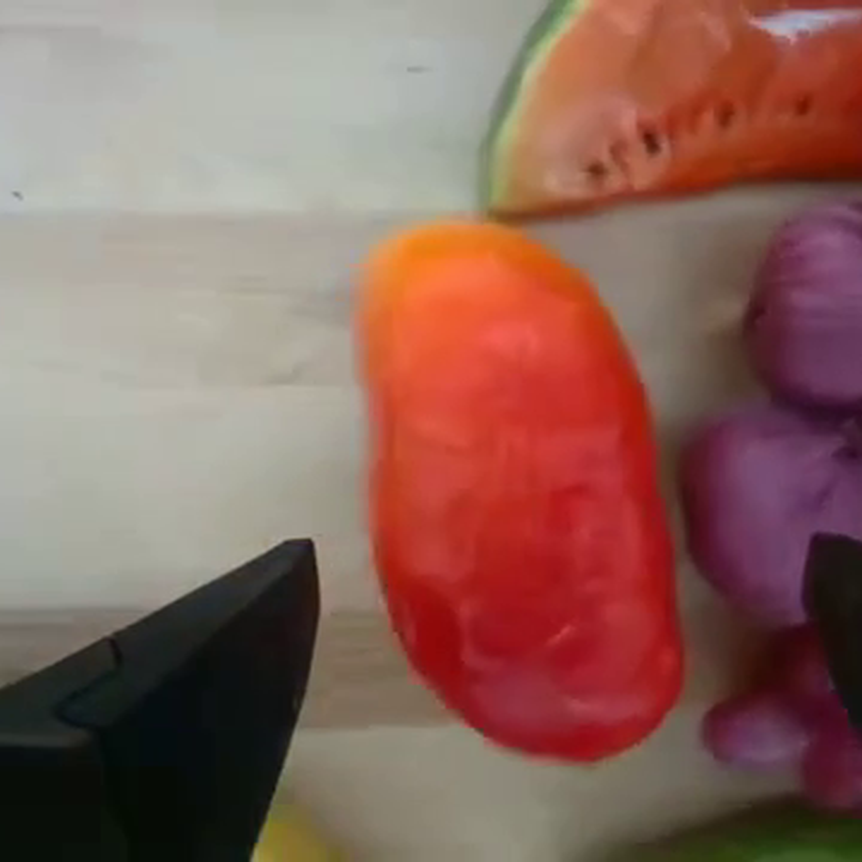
Cropping steadily from the left border, which object starts losing pixels first: the watermelon slice @ (748, 87) or the oblong red fruit @ (520, 480)?

The oblong red fruit.

Reading the objects left to right like words in a sentence, does the oblong red fruit @ (520, 480) come before or after the watermelon slice @ (748, 87)?

Before.

